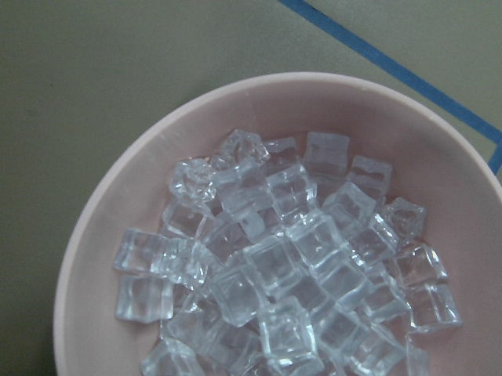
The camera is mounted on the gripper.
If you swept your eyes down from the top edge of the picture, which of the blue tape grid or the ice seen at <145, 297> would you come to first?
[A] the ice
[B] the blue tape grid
B

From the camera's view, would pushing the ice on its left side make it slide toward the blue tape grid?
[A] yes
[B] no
A

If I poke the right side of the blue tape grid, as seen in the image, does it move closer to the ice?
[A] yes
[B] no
A

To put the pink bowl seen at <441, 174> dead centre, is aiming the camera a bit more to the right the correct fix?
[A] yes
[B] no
A

